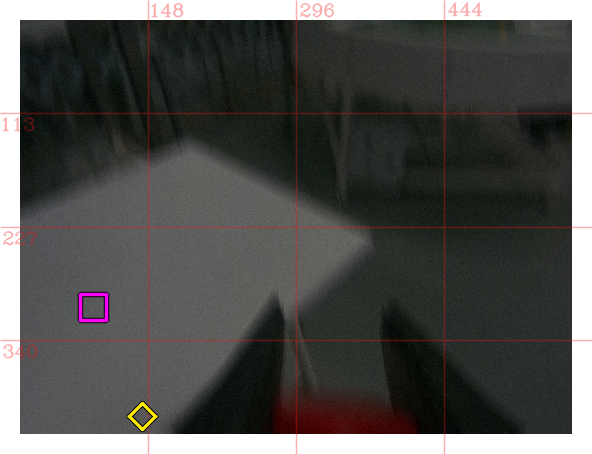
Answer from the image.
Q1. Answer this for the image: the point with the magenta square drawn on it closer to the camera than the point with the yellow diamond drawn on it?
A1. No

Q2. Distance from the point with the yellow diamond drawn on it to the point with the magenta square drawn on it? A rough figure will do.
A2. 17 cm

